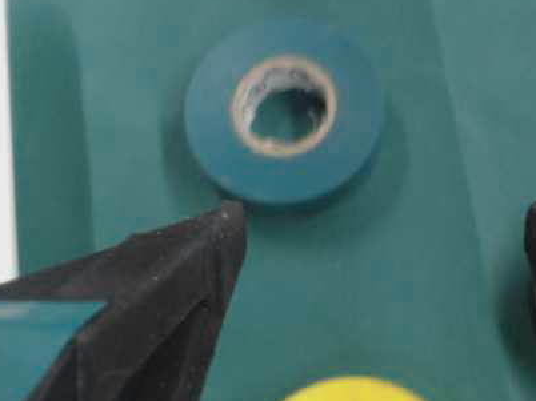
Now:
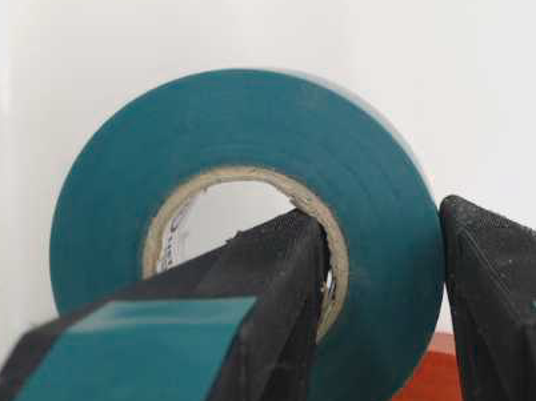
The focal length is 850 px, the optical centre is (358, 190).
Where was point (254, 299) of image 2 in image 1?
on the gripper
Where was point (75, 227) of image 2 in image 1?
out of view
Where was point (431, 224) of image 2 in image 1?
moved
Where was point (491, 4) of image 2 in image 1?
out of view
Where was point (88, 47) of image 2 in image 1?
out of view
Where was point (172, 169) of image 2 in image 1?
out of view
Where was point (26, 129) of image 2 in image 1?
out of view
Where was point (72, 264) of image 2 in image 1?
out of view
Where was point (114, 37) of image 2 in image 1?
out of view
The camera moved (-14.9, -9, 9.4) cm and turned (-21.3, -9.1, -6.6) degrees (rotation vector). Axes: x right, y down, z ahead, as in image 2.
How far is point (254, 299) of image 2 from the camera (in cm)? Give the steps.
In image 1: it moves with the camera, so can't triangulate
Depth by eye ~ 9.6 cm
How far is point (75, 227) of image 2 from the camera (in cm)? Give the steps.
In image 1: out of view, so can't triangulate
Depth by eye ~ 13.8 cm
